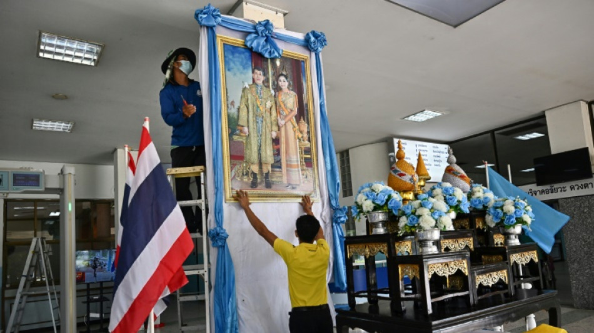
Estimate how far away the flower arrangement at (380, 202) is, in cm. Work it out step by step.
Edges: (354, 200), (402, 200)
Actual size ≈ 37.1 cm
Size in the image = 402 - 354 = 48 px
Focal length ≈ 460 px
Depth = focal length * actual size / size in the image = 460 * 37.1 / 48 = 355.5 cm
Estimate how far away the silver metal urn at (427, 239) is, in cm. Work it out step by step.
Edges: (427, 229), (427, 254)
Actual size ≈ 18.3 cm
Size in the image = 254 - 229 = 25 px
Depth = focal length * actual size / size in the image = 460 * 18.3 / 25 = 336.7 cm
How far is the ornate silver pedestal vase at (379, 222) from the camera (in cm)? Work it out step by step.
Edges: (377, 211), (377, 234)
Actual size ≈ 18.1 cm
Size in the image = 234 - 211 = 23 px
Depth = focal length * actual size / size in the image = 460 * 18.1 / 23 = 362.0 cm
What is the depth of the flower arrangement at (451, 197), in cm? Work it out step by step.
Edges: (430, 187), (469, 212)
Actual size ≈ 37.5 cm
Size in the image = sqrt((469 - 430)^2 + (212 - 187)^2) = 46 px
Depth = focal length * actual size / size in the image = 460 * 37.5 / 46 = 375.0 cm
